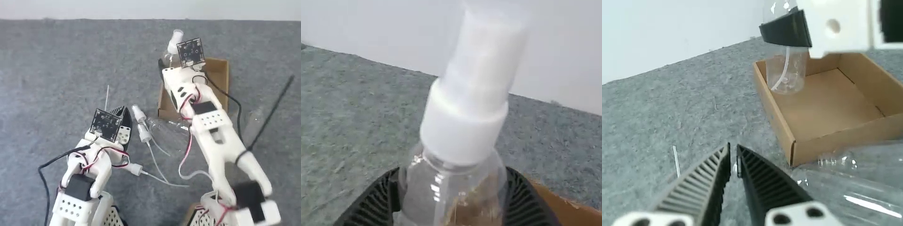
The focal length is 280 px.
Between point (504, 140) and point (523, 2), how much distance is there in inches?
7.99

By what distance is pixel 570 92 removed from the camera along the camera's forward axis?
47.6 cm

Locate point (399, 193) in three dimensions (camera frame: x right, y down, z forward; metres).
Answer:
(-0.021, 0.032, 0.113)

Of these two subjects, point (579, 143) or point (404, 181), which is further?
point (579, 143)

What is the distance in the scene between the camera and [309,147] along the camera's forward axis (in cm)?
37.2

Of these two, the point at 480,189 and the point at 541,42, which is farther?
the point at 541,42

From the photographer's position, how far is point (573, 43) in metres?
0.425

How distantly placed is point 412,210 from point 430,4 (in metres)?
0.408

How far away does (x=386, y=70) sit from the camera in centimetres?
51.7

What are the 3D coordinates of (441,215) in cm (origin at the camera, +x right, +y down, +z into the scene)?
(-0.4, 4.0, 11.1)

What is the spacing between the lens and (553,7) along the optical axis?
40.2 cm

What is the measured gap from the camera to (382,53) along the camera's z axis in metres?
0.547

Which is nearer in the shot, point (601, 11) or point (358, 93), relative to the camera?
point (601, 11)

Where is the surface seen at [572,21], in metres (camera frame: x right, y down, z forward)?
(0.175, -0.133, 0.404)

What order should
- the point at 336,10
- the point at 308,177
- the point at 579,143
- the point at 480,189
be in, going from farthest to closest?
1. the point at 336,10
2. the point at 579,143
3. the point at 308,177
4. the point at 480,189

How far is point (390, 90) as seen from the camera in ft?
1.561

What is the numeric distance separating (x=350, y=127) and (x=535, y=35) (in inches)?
12.20

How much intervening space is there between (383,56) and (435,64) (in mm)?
103

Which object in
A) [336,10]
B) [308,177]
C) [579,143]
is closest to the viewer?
[308,177]

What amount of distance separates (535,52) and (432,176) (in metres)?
0.397

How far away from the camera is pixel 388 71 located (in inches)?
20.25

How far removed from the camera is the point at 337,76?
49.3 centimetres

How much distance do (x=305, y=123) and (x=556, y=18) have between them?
0.387 metres
